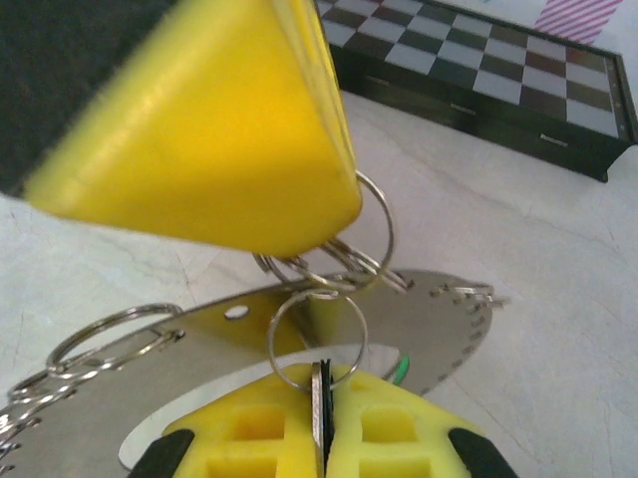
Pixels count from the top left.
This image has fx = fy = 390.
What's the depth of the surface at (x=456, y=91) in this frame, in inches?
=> 13.1 in.
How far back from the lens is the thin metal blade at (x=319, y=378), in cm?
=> 7.7 cm.
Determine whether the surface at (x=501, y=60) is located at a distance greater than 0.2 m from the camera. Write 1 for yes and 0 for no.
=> 1
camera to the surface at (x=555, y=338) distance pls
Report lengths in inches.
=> 9.2 in.
